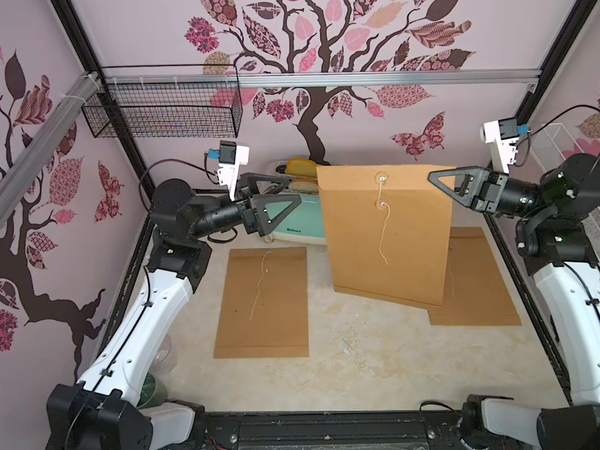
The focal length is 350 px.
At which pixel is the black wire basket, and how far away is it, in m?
(203, 99), 0.951 m
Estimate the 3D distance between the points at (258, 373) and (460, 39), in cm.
97.8
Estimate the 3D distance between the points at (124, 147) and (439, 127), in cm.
98.5
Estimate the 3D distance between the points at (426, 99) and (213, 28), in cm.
61.3
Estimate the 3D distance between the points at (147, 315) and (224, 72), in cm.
71.6
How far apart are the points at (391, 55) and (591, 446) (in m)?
0.875
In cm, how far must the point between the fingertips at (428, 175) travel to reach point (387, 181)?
6.8
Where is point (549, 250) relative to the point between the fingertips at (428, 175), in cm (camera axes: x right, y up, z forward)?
14.0, -11.8, -8.6
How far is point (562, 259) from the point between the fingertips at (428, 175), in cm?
22.1
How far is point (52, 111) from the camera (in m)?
0.774
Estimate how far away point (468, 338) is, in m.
0.900
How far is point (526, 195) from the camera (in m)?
0.526
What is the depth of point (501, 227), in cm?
117.9
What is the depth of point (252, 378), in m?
0.842
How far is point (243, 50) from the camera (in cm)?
90.0
